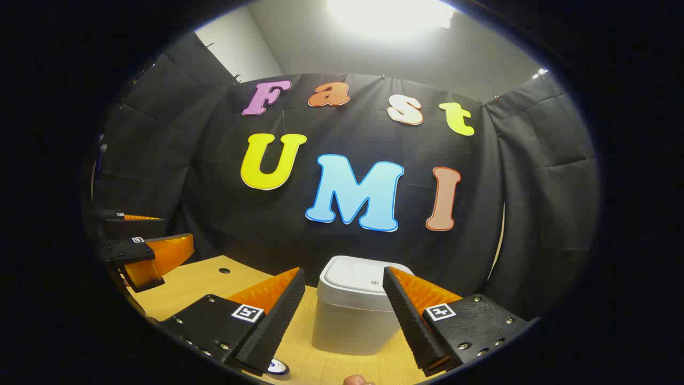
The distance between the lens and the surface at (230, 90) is 26.4 in.
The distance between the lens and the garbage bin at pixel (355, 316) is 9.1 in.
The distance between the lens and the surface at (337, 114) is 27.9 in.
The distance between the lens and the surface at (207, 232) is 25.9 in.
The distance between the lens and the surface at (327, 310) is 9.5 in.
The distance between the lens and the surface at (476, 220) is 23.6 in.
